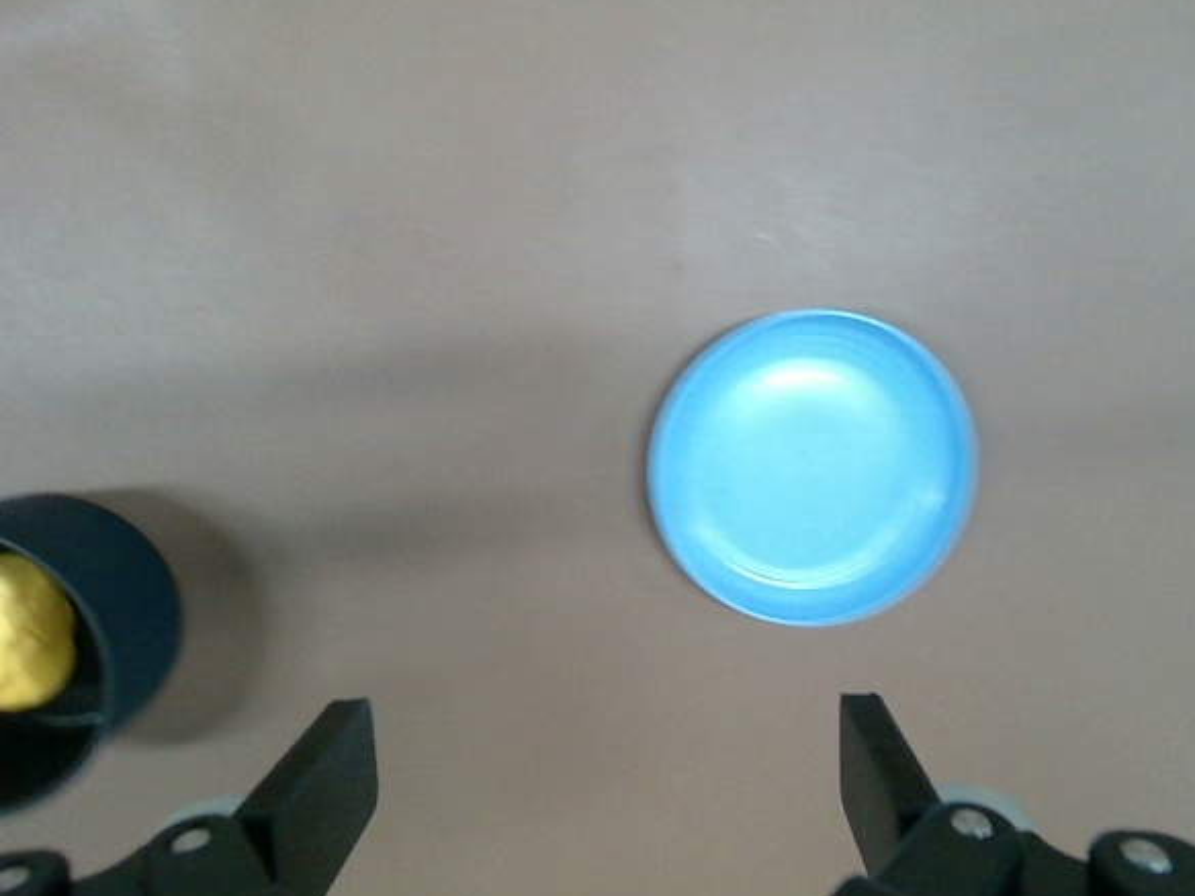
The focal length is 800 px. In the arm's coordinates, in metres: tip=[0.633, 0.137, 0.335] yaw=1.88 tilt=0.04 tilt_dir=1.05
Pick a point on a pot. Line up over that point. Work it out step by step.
Pot: at (93, 612)
Where the gripper would land: (623, 438)
Gap right in the image ≈ -0.281 m
Gap up in the image ≈ -0.075 m
Image right, in the arm's axes = (cos(yaw), sin(yaw)) = (cos(1.88), sin(1.88)) = (-0.304, 0.953)
Image up, in the arm's axes = (-sin(yaw), cos(yaw)) = (-0.953, -0.304)
Move = gap right × image right + gap up × image up = -0.281 × (-0.304, 0.953) + (-0.075) × (-0.953, -0.304) = (0.157, -0.245) m
New position = tip + move = (0.633, 0.137) + (0.157, -0.245) = (0.790, -0.108) m
Length of the move = √(0.157² + (-0.245)²) = 0.291 m
Lined up before moving (within 0.02 m)? 0.291 ≥ 0.02, so no
